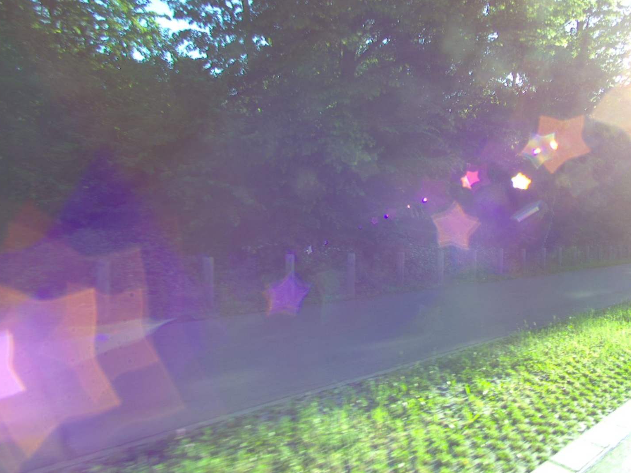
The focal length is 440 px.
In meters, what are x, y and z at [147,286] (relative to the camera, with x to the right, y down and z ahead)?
(-2.78, 0.81, 7.50)

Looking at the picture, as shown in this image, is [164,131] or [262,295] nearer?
[262,295]

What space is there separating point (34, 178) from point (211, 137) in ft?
12.2

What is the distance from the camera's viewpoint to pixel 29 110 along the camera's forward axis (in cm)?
1361

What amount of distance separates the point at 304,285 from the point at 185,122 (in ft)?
13.1

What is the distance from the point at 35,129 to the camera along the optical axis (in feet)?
42.5

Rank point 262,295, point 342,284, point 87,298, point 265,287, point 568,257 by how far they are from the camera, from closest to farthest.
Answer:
point 87,298
point 262,295
point 265,287
point 342,284
point 568,257

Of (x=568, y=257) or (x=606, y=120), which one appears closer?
(x=606, y=120)

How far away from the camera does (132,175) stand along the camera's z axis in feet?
30.3

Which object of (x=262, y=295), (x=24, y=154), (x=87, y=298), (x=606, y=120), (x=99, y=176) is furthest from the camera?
(x=606, y=120)

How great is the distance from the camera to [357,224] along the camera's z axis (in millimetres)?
10580

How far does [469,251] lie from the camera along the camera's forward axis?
13.6m

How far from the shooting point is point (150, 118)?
873cm

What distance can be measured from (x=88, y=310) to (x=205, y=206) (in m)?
3.42

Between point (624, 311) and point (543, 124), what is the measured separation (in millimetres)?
9433

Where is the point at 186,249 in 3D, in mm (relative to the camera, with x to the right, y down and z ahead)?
(-2540, 244, 8821)

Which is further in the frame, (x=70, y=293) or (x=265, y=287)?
(x=265, y=287)

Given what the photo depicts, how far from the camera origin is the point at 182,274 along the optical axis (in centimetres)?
821

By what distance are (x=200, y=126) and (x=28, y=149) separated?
17.9ft

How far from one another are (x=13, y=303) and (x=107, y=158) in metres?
4.29

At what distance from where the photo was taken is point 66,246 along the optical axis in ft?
25.2

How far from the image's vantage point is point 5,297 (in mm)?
6523

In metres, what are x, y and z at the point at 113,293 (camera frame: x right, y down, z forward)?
(-3.24, 0.88, 7.27)
